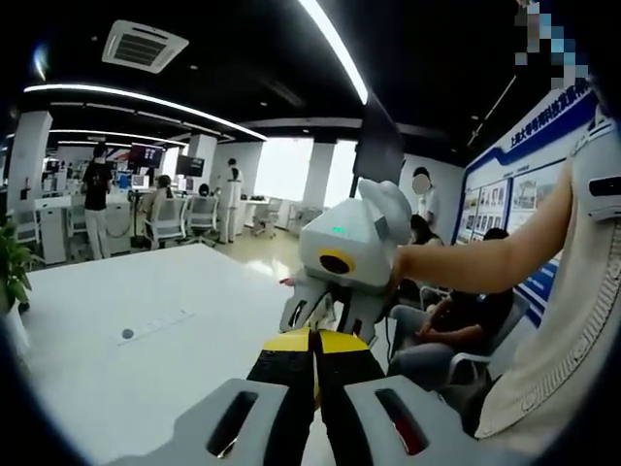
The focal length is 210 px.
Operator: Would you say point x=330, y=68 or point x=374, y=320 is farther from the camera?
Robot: point x=330, y=68
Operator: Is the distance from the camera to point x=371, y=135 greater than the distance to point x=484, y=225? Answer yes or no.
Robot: no
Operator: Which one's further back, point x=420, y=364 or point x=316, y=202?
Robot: point x=316, y=202
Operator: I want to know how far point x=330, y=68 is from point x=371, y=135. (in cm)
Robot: 237.6
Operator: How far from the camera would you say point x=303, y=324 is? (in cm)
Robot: 17.9
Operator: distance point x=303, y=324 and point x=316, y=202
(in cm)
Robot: 509.6
